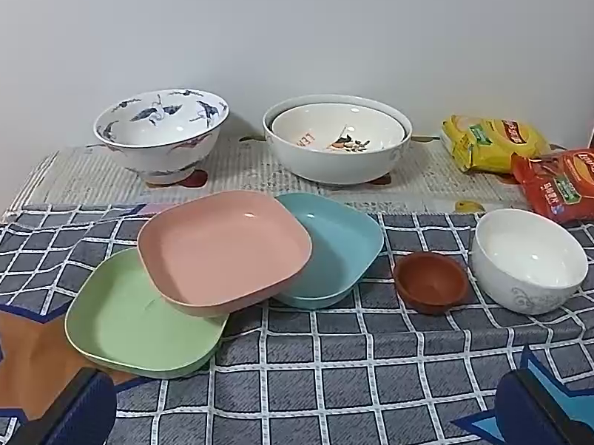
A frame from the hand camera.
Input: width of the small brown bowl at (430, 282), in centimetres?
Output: roughly 7 cm
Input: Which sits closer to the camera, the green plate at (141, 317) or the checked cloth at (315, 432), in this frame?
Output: The checked cloth is the nearer one.
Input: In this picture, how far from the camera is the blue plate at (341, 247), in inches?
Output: Approximately 19 in.
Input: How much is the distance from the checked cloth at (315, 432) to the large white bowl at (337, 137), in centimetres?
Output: About 45 cm apart.
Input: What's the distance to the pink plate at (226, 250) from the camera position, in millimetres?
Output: About 418 mm.
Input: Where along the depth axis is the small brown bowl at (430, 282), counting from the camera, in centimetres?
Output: The camera is 43 cm from the small brown bowl at (430, 282).
